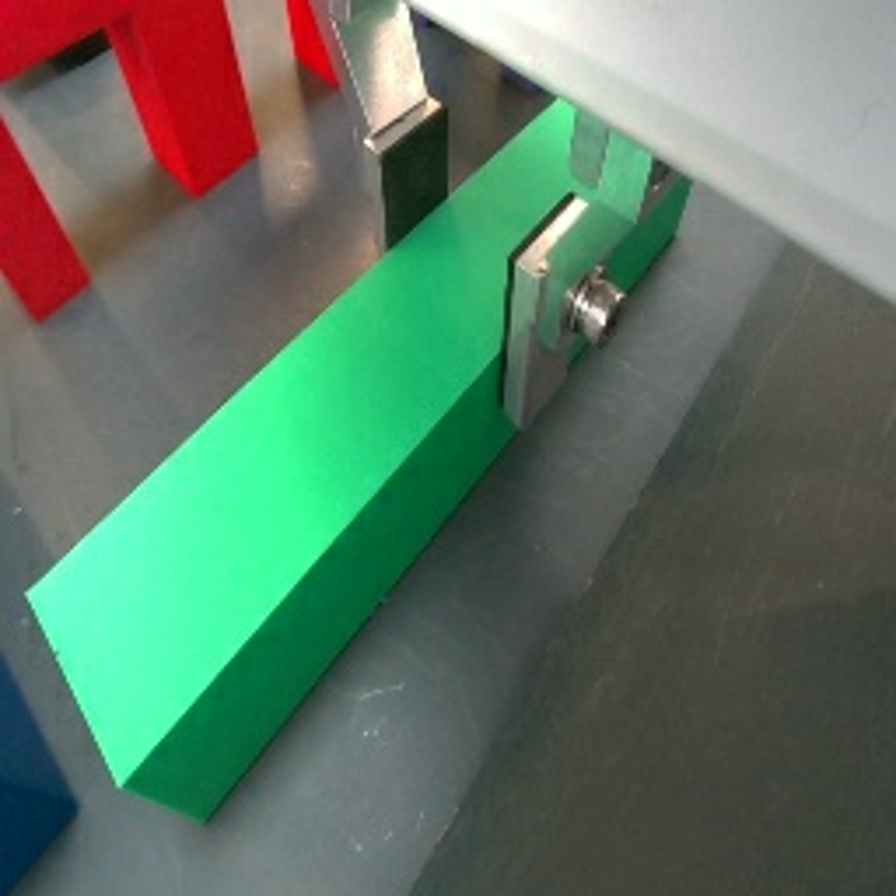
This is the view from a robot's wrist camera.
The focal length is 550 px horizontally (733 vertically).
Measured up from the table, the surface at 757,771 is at 5 cm.
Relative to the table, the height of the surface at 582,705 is 2 cm.
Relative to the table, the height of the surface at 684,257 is 0 cm.
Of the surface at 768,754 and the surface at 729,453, the surface at 729,453 is lower.
